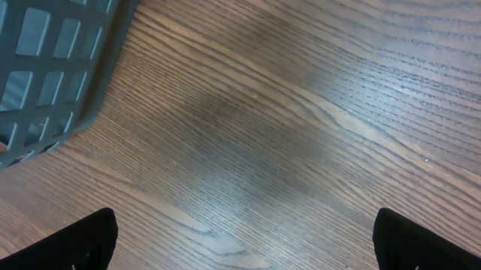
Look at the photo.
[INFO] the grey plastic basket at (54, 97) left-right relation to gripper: Left
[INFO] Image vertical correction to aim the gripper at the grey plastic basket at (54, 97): Up
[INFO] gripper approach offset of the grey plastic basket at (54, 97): 9.7 cm
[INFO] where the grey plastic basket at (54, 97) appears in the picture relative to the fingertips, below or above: Above
